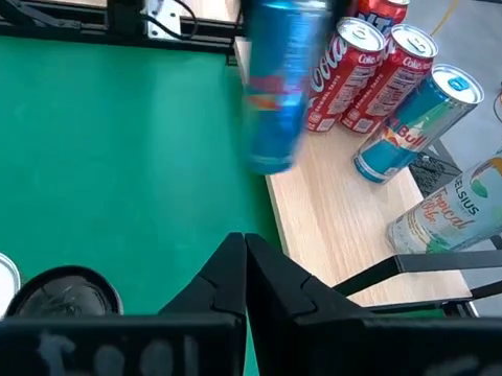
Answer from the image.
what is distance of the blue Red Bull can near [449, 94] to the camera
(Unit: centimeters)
30.5
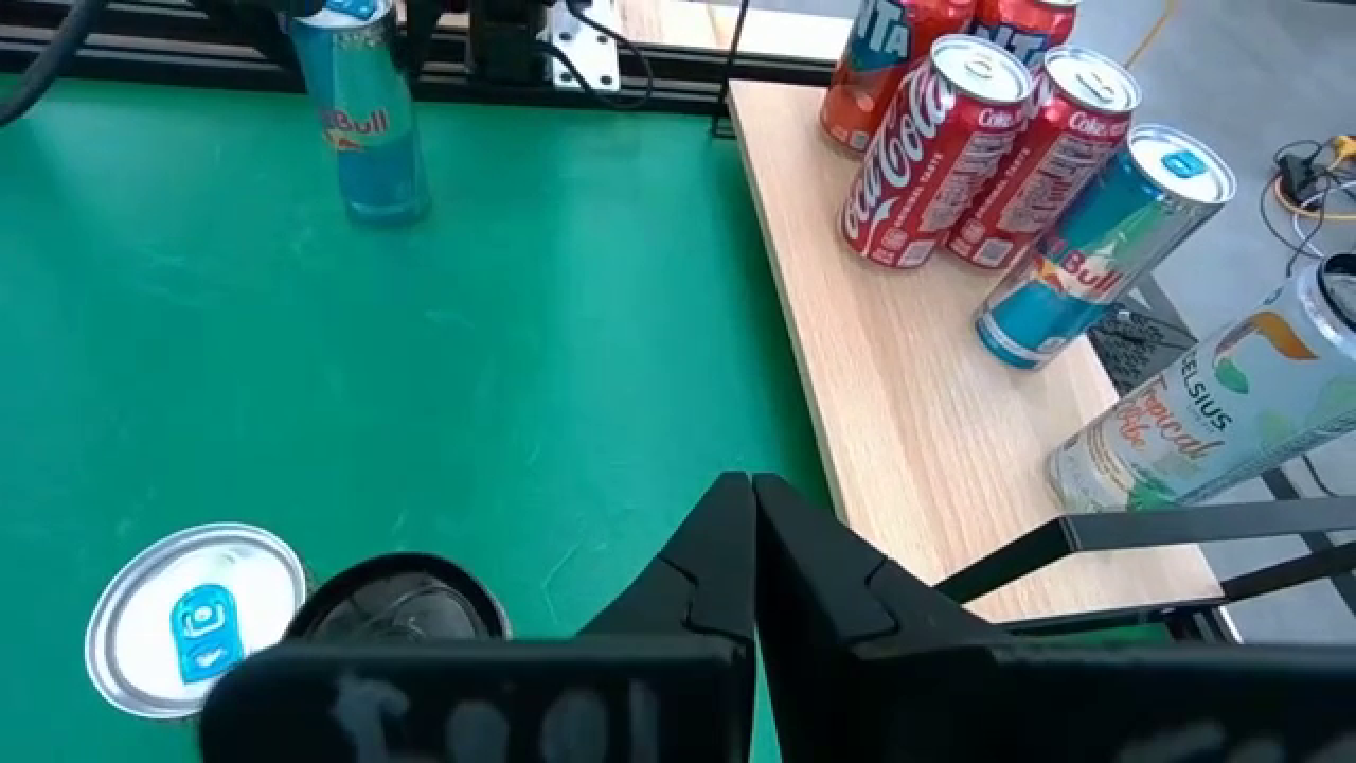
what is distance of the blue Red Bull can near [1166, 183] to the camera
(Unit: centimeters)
30.6
